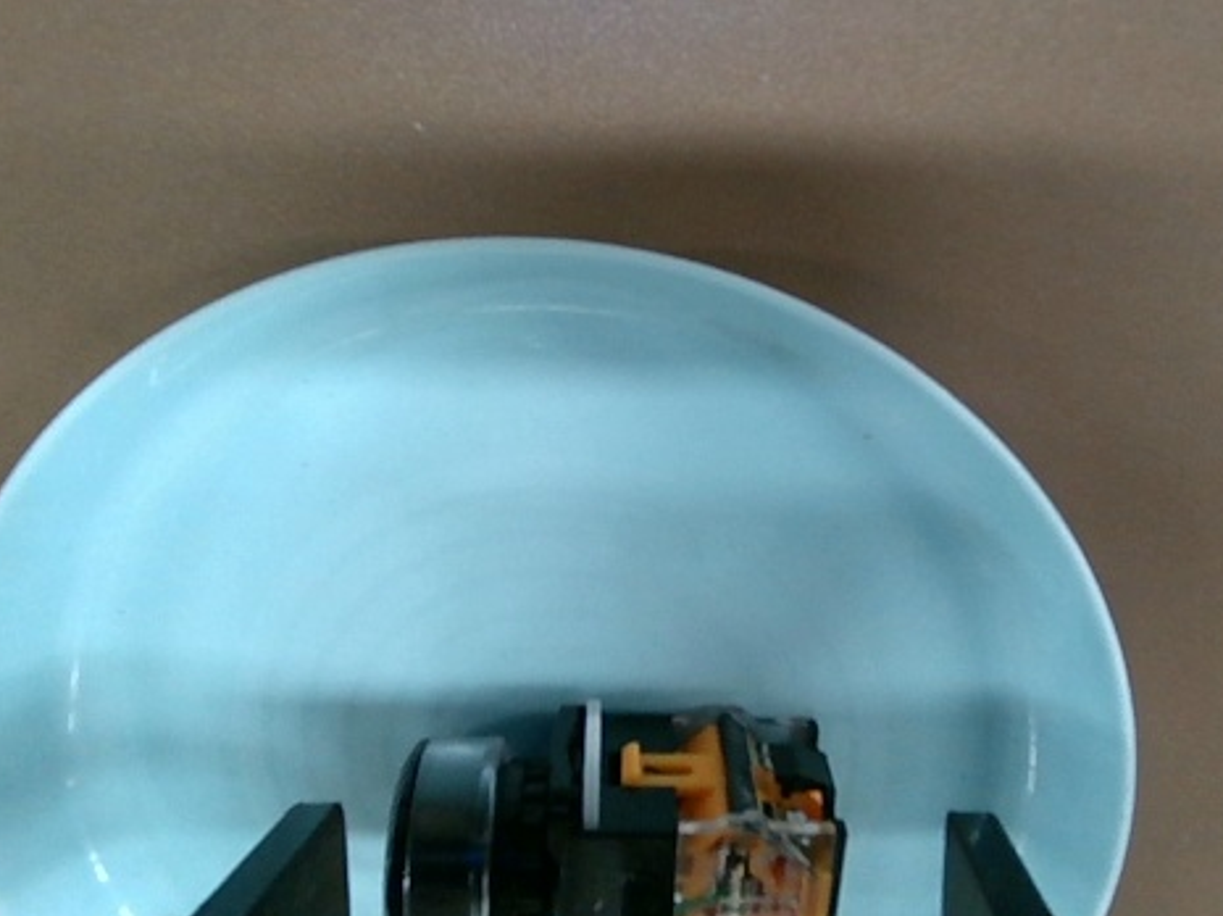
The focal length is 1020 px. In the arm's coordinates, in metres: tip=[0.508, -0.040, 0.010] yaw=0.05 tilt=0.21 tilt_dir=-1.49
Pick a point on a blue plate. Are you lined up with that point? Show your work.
Blue plate: at (414, 493)
Where the gripper would land: (654, 835)
Error right in the image ≈ -0.036 m
Error up in the image ≈ 0.054 m
Image right, in the arm's axes = (cos(yaw), sin(yaw)) = (cos(0.05), sin(0.05)) = (0.999, 0.050)
Image up, in the arm's axes = (-sin(yaw), cos(yaw)) = (-0.050, 0.999)
Move = error right × image right + error up × image up = -0.036 × (0.999, 0.050) + 0.054 × (-0.050, 0.999) = (-0.039, 0.052) m
Goal = tip + move = (0.508, -0.040) + (-0.039, 0.052) = (0.469, 0.012) m
Length of the move = √((-0.039)² + 0.052²) = 0.065 m
Lined up (within 0.02 m)? 0.065 ≥ 0.02, so no
